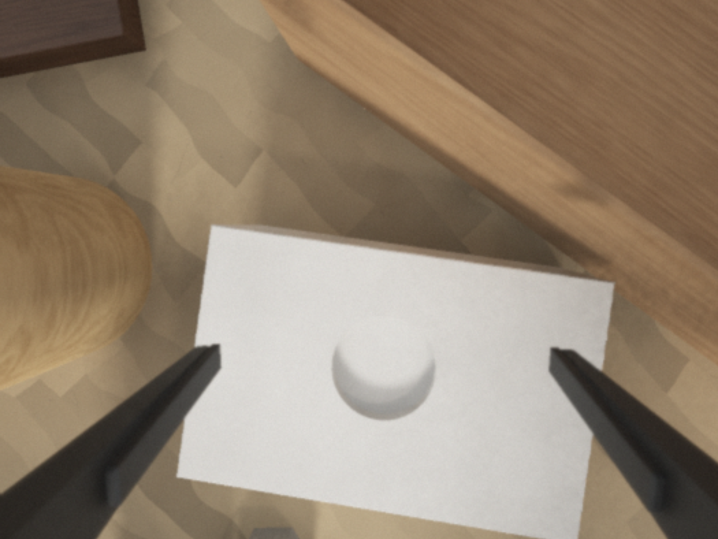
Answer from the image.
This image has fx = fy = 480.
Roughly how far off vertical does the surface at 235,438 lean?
90 deg.
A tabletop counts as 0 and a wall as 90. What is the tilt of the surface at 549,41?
0 deg.
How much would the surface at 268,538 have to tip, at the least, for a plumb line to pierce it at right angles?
90 deg.
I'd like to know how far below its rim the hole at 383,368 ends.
0.6 cm.
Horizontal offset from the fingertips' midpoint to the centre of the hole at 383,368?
2.0 cm.
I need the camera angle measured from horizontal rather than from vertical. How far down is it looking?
82 deg.
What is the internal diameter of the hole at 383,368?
3.7 cm.
